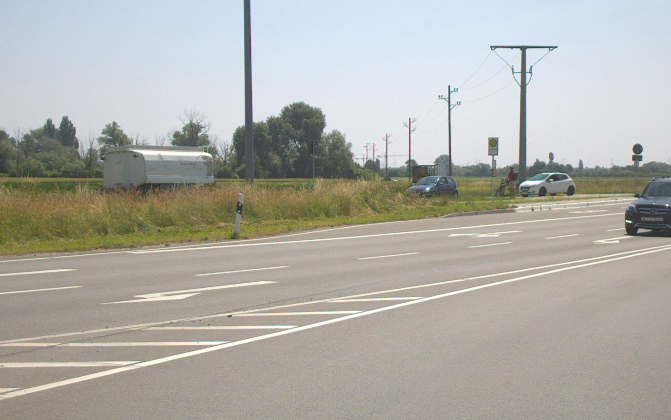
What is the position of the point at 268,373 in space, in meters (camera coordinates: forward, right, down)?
(11.99, -0.54, 1.29)

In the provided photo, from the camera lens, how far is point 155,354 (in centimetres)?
1298

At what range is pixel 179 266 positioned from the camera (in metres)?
24.4

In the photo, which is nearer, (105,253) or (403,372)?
(403,372)

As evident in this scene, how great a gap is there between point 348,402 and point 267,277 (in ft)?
39.3

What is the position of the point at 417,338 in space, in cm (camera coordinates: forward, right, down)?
(1500, 82, 127)

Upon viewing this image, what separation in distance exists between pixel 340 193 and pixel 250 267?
26.5m

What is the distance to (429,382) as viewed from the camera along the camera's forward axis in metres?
11.9

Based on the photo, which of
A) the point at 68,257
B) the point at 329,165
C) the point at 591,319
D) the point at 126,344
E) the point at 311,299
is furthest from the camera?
the point at 329,165

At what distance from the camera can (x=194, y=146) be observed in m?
67.9

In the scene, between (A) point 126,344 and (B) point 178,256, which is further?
(B) point 178,256

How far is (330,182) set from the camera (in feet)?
191

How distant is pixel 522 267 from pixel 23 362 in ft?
52.8

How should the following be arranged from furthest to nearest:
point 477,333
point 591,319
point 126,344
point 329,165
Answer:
point 329,165 → point 591,319 → point 477,333 → point 126,344

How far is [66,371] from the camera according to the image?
11.6 meters

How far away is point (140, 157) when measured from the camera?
214 ft

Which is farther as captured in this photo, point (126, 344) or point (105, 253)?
point (105, 253)

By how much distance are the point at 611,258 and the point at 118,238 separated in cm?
1014

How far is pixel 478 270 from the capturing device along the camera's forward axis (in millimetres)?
26134

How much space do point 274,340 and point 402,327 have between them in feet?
6.87

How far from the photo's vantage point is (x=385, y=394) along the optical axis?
11092 millimetres

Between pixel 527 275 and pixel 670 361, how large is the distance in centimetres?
1121

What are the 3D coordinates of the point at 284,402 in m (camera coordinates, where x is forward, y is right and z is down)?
(10.64, -0.36, 1.35)
